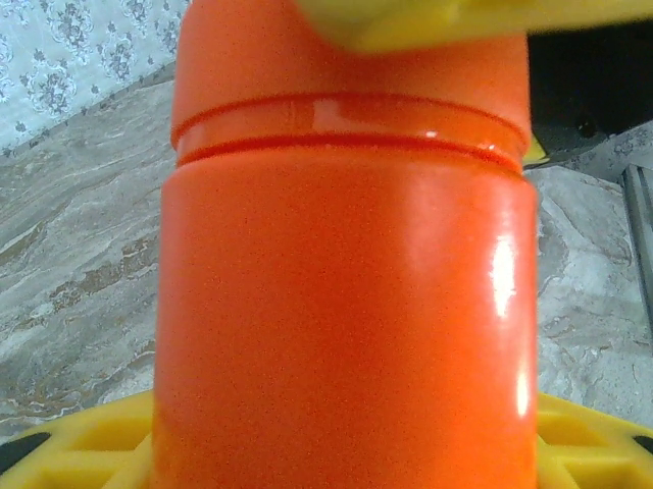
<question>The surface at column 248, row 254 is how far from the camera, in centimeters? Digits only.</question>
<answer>4.5</answer>
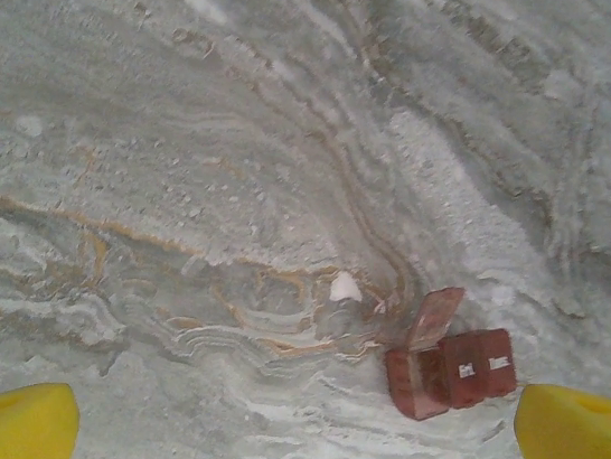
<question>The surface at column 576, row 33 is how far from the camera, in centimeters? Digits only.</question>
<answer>42.0</answer>
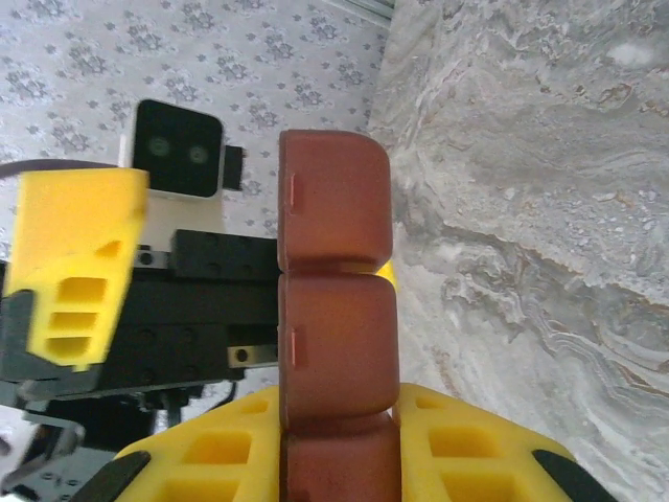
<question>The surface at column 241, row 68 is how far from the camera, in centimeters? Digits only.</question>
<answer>65.5</answer>
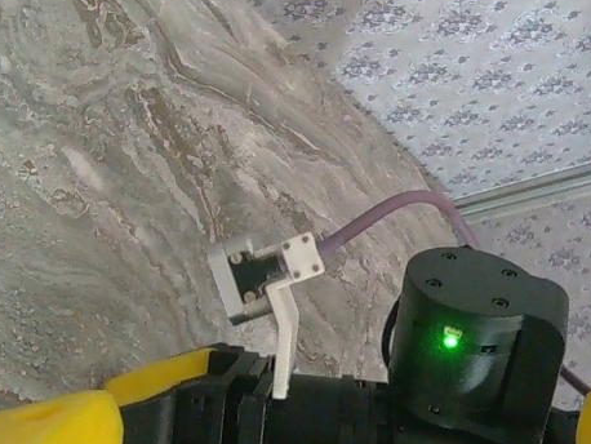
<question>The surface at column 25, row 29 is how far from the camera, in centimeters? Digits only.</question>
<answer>32.2</answer>
